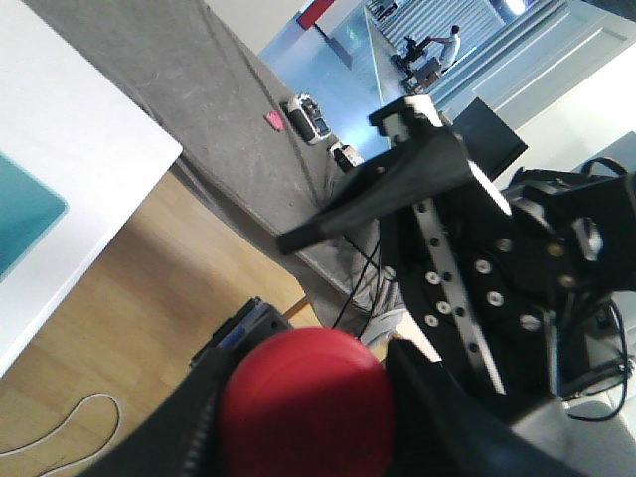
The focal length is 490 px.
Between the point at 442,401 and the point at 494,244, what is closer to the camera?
the point at 442,401

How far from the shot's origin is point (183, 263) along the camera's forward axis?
1783mm

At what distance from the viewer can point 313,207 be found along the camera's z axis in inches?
48.43

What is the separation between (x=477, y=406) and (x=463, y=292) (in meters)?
0.13

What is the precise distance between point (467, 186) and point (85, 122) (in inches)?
28.42

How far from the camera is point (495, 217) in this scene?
0.20m

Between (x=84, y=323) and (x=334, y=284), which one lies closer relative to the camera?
(x=334, y=284)

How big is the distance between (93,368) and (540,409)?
1.34 metres

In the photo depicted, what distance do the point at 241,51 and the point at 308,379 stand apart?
1622 mm

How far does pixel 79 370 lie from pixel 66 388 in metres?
0.06

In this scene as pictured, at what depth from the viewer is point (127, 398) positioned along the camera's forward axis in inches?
51.59

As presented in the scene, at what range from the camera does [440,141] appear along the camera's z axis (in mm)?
182

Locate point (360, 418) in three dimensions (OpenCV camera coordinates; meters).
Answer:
(0.008, 0.038, 0.092)

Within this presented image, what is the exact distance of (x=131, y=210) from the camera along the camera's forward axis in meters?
0.73

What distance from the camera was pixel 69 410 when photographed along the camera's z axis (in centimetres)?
117.8

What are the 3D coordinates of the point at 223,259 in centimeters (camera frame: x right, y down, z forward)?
(-38.6, 17.5, 197.2)

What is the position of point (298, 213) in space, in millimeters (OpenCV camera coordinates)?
(-48, -8, 1163)

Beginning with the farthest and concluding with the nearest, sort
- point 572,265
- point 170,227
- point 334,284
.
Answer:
point 170,227 → point 334,284 → point 572,265

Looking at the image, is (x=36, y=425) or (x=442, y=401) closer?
(x=442, y=401)

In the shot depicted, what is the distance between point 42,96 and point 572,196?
74.8 cm

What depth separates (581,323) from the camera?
8.21 inches

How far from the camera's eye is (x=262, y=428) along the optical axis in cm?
8.8

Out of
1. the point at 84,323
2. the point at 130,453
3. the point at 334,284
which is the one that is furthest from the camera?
the point at 84,323
